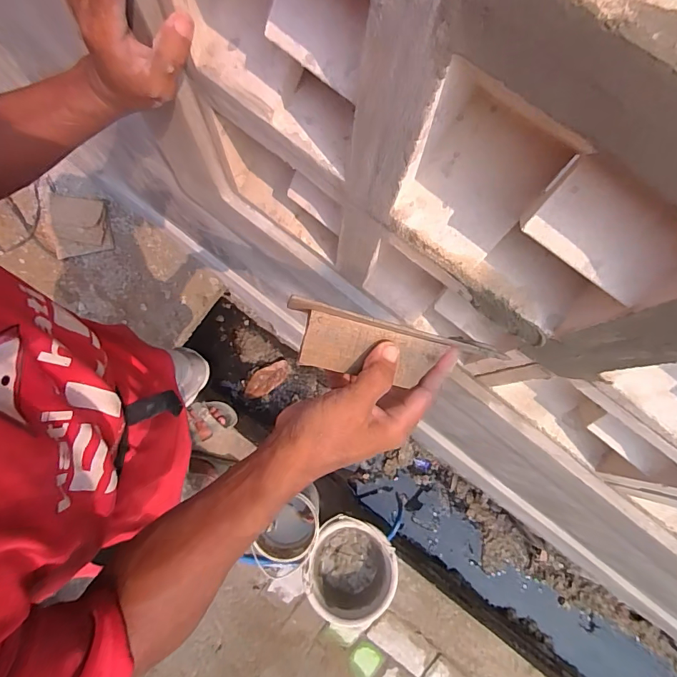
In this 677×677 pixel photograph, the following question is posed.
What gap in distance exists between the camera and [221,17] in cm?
32.2

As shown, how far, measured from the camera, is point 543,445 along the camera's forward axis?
1.741 feet

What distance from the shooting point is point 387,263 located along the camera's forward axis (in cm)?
50.0

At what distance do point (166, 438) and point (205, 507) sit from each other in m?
0.244

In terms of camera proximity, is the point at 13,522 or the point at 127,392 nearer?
the point at 13,522

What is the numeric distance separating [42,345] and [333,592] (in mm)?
1090

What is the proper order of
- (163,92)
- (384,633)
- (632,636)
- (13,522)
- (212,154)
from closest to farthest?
1. (13,522)
2. (163,92)
3. (212,154)
4. (384,633)
5. (632,636)

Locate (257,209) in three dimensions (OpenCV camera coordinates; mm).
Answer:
(-105, -167, 547)

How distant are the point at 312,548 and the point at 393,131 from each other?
1.073 meters

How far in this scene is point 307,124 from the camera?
0.346 metres

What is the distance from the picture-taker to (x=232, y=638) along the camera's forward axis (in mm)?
1225

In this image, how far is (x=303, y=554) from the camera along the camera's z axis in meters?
1.086

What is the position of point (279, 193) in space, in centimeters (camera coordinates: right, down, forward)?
(-7.3, -17.9, 52.1)

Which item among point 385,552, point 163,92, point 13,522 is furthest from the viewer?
point 385,552

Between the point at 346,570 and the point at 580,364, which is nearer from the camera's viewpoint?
the point at 580,364

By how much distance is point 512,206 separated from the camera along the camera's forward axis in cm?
29.8

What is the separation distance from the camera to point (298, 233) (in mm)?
535

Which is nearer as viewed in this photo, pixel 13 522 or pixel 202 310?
pixel 13 522

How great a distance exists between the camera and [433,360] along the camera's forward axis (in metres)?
0.320

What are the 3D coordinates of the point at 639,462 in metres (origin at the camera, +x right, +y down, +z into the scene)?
(0.300, 0.123, 0.427)

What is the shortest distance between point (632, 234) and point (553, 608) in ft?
5.797

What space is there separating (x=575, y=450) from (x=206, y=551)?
0.432 metres

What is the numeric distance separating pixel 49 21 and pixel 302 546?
1110 millimetres
